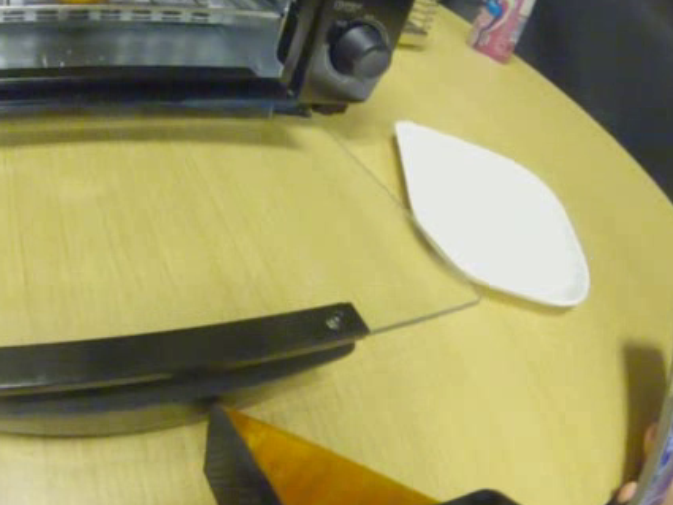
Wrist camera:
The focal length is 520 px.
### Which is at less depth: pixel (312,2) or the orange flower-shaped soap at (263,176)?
Not found

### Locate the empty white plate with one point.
(488,217)

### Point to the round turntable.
Round turntable not visible

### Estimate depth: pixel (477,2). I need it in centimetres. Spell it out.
Ninety-eight centimetres

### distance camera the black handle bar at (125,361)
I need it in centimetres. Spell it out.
Thirteen centimetres

